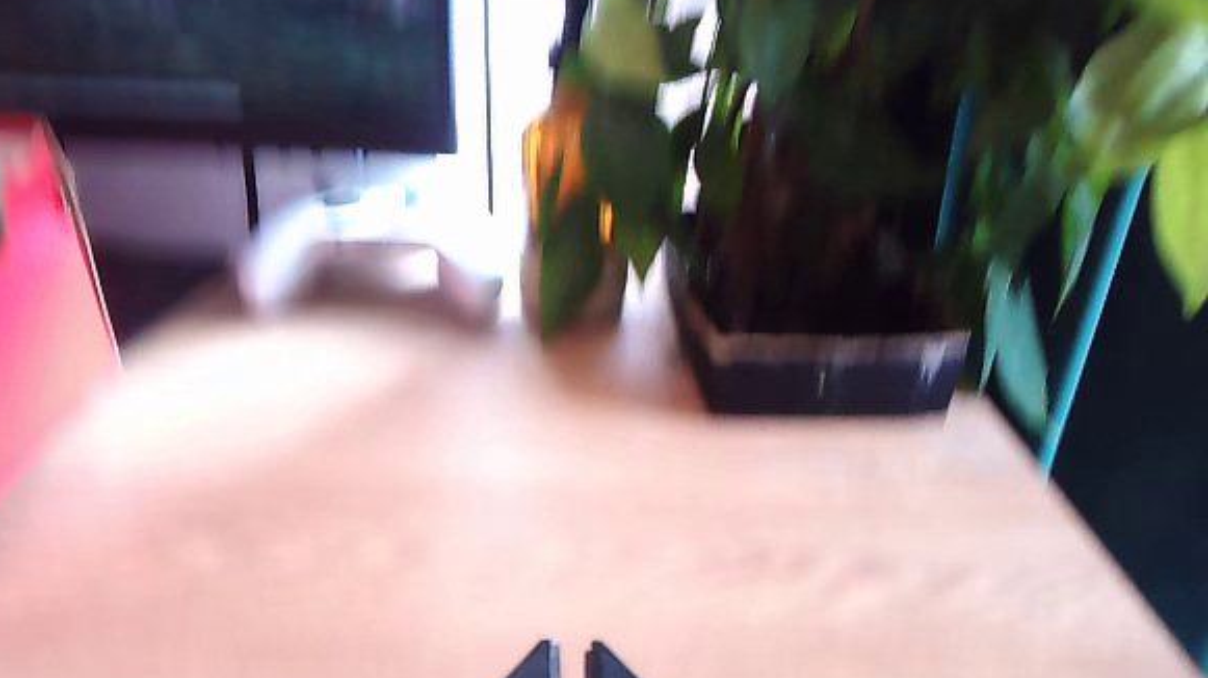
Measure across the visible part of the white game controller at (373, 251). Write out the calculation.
Actual size: about 14.9 cm
Endpoints: (249, 247), (500, 257)
Apparent size = sqrt((500 - 249)^2 + (257 - 247)^2) = 251 px
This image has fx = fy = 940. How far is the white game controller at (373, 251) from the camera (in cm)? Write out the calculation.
Depth = focal length * actual size / apparent size = 940 * 14.9 / 251 = 55.8 cm
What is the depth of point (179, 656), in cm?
31.8
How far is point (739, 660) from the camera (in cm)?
31.8
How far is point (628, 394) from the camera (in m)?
0.477
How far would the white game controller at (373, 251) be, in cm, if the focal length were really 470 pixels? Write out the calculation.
Depth = focal length * actual size / apparent size = 470 * 14.9 / 251 = 27.9 cm
